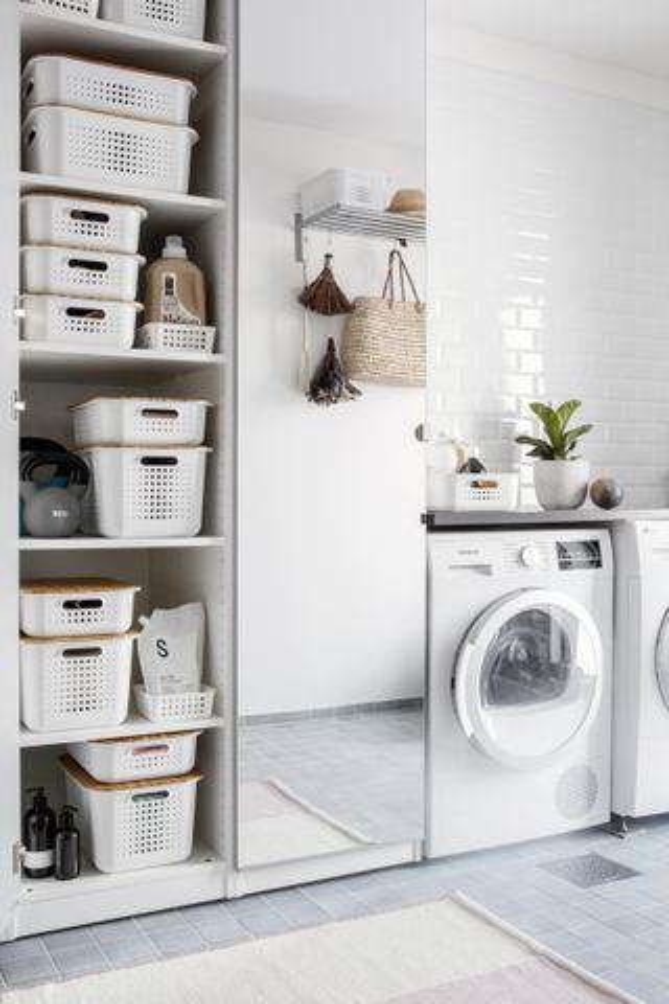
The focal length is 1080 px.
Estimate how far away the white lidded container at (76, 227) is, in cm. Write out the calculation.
Endpoints: (20, 217), (141, 228)
Real size ~ 30.9 cm
Size in the image = sqrt((141 - 20)**2 + (228 - 217)**2) = 121 px
Depth = focal length * real size / size in the image = 1080 * 30.9 / 121 = 275.8 cm
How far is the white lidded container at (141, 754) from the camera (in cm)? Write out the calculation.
Endpoints: (68, 755), (197, 744)
Real size ~ 34.2 cm
Size in the image = sqrt((197 - 68)**2 + (755 - 744)**2) = 129 px
Depth = focal length * real size / size in the image = 1080 * 34.2 / 129 = 286.3 cm
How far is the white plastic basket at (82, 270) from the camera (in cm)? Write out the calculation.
Endpoints: (20, 267), (138, 279)
Real size ~ 30.2 cm
Size in the image = sqrt((138 - 20)**2 + (279 - 267)**2) = 119 px
Depth = focal length * real size / size in the image = 1080 * 30.2 / 119 = 274.1 cm
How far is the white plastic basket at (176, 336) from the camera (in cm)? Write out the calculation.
Endpoints: (137, 335), (215, 340)
Real size ~ 21.1 cm
Size in the image = sqrt((215 - 137)**2 + (340 - 335)**2) = 78 px
Depth = focal length * real size / size in the image = 1080 * 21.1 / 78 = 292.2 cm
